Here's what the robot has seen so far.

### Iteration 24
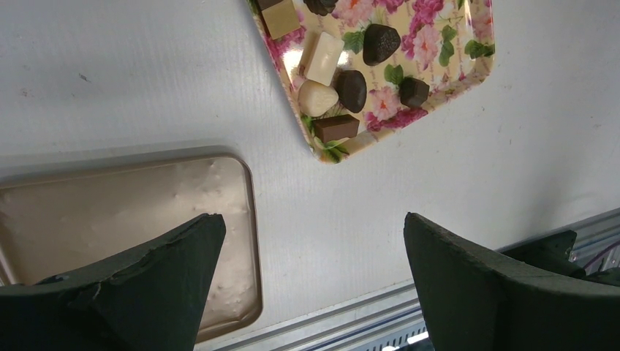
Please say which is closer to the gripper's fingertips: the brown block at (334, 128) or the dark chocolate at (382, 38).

brown block


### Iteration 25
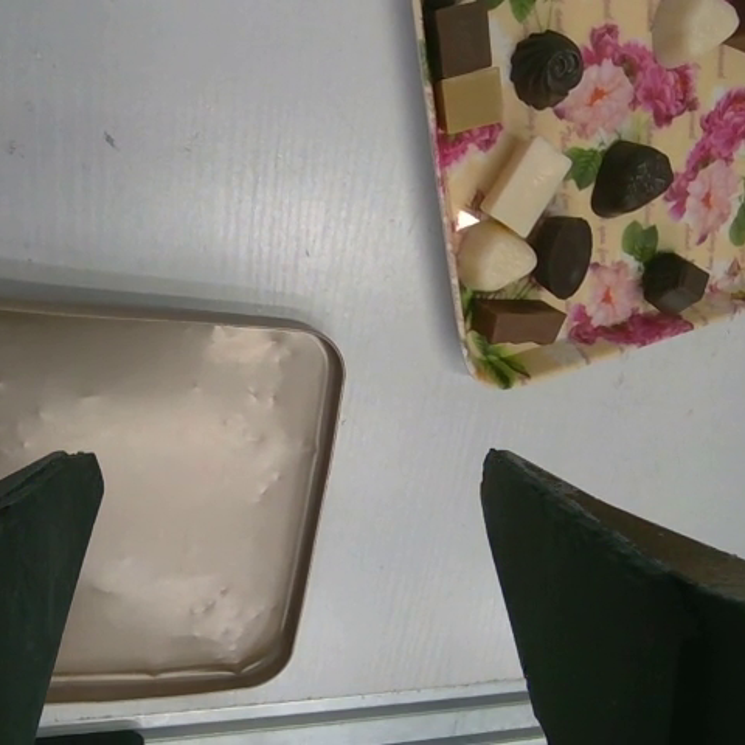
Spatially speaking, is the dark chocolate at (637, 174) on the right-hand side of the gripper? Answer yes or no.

yes

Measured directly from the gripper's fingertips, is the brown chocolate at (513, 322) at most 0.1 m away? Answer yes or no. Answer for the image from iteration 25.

no

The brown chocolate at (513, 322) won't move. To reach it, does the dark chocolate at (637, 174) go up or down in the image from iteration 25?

down

